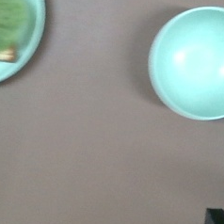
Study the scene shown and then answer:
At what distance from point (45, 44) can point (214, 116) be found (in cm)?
24.2

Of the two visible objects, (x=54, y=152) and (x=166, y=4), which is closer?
(x=166, y=4)

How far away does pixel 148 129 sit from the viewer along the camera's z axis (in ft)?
1.647

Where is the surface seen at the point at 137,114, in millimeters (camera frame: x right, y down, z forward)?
(36, 3, 500)

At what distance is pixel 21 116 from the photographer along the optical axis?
1.683ft

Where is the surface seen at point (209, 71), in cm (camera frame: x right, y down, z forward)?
(12.9, -5.4, 47.7)

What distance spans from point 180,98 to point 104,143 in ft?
0.407

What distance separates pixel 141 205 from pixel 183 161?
85 mm

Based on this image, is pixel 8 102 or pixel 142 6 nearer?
pixel 142 6

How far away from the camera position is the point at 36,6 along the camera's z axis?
47.6cm

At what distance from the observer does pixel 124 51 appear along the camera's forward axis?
490mm

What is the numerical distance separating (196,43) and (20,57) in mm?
235

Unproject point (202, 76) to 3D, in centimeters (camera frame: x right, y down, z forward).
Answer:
(12.0, -4.7, 47.8)

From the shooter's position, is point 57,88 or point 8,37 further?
point 57,88

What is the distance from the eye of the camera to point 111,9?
483 millimetres

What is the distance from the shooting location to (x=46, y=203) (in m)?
0.527

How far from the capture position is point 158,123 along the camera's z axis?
1.641ft

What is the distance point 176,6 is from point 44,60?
0.193 m

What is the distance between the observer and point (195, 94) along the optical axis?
0.473m

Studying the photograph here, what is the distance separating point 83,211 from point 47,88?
181mm

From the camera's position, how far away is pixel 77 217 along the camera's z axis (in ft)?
1.726
